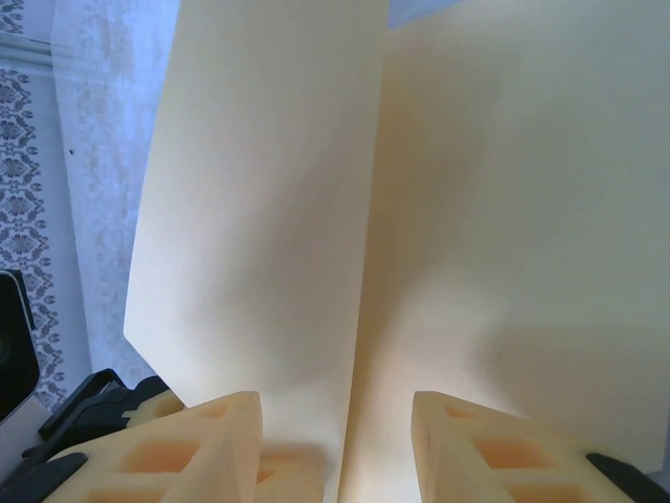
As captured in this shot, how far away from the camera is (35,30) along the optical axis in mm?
610

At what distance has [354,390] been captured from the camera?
0.474 ft

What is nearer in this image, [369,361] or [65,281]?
[369,361]

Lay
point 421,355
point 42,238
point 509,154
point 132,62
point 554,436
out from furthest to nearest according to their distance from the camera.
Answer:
point 42,238 → point 132,62 → point 421,355 → point 509,154 → point 554,436

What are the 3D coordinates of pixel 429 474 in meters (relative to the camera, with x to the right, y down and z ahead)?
(0.017, 0.040, 0.075)

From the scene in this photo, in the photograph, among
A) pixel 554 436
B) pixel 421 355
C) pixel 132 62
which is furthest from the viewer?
pixel 132 62

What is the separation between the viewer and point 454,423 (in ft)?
0.242

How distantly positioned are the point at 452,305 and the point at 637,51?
0.217ft

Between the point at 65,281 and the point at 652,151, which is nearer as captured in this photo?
the point at 652,151

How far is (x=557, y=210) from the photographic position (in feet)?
0.288

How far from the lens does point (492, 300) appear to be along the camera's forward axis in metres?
0.101

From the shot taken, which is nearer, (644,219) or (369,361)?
(644,219)

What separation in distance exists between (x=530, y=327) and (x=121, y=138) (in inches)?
14.55

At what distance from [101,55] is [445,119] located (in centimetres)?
41.1

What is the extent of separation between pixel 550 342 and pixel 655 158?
0.138ft

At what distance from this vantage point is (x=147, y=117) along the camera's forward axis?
298 mm

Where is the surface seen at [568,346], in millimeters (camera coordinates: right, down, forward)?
(50, 19, 88)

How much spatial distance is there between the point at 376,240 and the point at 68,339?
0.655 metres

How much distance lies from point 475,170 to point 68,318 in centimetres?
69.1

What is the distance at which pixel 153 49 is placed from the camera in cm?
27.4

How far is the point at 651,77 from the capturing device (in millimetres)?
74

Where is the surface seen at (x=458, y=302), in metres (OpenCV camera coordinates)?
(0.032, 0.012, 0.109)

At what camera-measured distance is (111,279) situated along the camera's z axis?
1.442 feet
